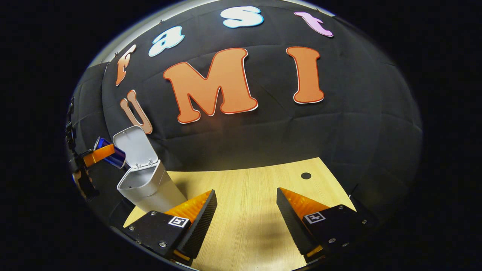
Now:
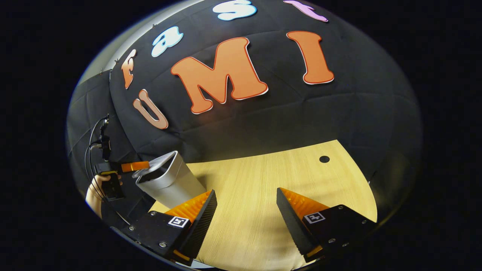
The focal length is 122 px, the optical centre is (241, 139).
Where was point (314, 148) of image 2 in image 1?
[297, 165]
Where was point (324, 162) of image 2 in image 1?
[306, 178]
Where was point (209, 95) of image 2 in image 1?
[197, 105]
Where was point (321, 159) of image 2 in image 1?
[303, 175]
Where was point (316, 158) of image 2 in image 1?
[298, 174]
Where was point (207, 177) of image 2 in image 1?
[188, 187]
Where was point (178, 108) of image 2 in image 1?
[165, 115]
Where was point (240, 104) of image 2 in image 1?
[227, 118]
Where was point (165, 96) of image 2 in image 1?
[154, 101]
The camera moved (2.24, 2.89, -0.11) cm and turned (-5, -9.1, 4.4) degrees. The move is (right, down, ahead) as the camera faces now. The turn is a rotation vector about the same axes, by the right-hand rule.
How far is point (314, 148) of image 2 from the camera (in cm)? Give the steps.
Match in image 1: (297, 165)
Lens distortion: too large to triangulate
Depth by eye ≈ 73.0 cm
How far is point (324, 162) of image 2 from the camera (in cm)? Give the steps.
Match in image 1: (306, 178)
Lens distortion: too large to triangulate
Depth by eye ≈ 59.0 cm
